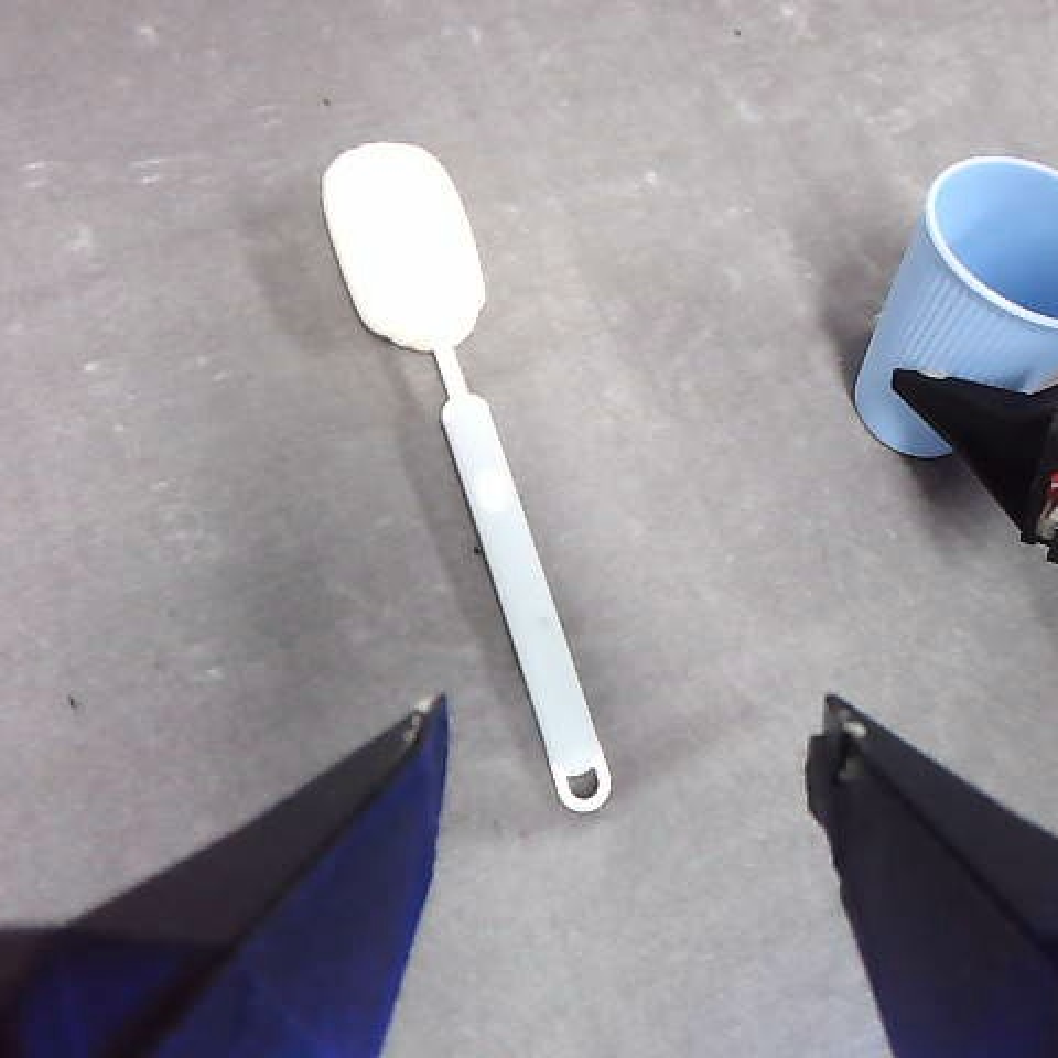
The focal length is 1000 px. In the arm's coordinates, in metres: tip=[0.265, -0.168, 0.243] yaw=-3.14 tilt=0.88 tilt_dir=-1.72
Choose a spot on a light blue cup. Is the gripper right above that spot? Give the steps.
Light blue cup: at (1021, 265)
Where the gripper would land: (514, 949)
Gap right in the picture ≈ 0.186 m
Gap up in the picture ≈ 0.253 m
Picture right, in the arm's axes = (cos(yaw), sin(yaw)) = (cos(-3.14), sin(-3.14)) = (-1.000, -0.002)
Picture up, in the arm's axes = (-sin(yaw), cos(yaw)) = (0.002, -1.000)
Move = gap right × picture right + gap up × picture up = 0.186 × (-1.000, -0.002) + 0.253 × (0.002, -1.000) = (-0.185, -0.253) m
Target = tip + move = (0.265, -0.168) + (-0.185, -0.253) = (0.080, -0.421) m
Distance to move = √((-0.185)² + (-0.253)²) = 0.313 m
Lined up (within 0.02 m)? 0.313 ≥ 0.02, so no
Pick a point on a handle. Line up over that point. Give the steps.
Handle: at (532, 616)
Where the gripper would land: (514, 949)
Gap right in the picture ≈ -0.001 m
Gap up in the picture ≈ 0.113 m
Picture right, in the arm's axes = (cos(yaw), sin(yaw)) = (cos(-3.14), sin(-3.14)) = (-1.000, -0.002)
Picture up, in the arm's axes = (-sin(yaw), cos(yaw)) = (0.002, -1.000)
Move = gap right × picture right + gap up × picture up = -0.001 × (-1.000, -0.002) + 0.113 × (0.002, -1.000) = (0.001, -0.113) m
Target = tip + move = (0.265, -0.168) + (0.001, -0.113) = (0.266, -0.281) m
Distance to move = √(0.001² + (-0.113)²) = 0.113 m
Lined up before the move (within 0.02 m)? 0.113 ≥ 0.02, so no
